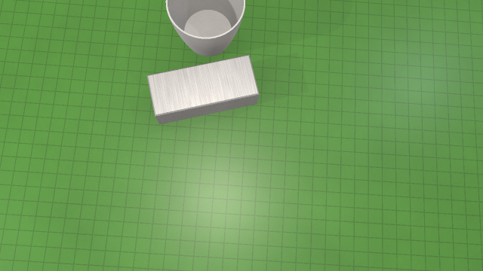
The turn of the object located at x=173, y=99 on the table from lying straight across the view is 13 degrees.
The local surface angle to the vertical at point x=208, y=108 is 1 degree.
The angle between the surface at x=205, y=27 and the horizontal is 0 degrees.
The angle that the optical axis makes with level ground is 77 degrees.
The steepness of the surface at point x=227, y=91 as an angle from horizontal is 0 degrees.
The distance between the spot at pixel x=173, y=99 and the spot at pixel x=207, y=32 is 6.2cm.
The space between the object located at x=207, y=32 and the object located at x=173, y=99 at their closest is 0.8cm.
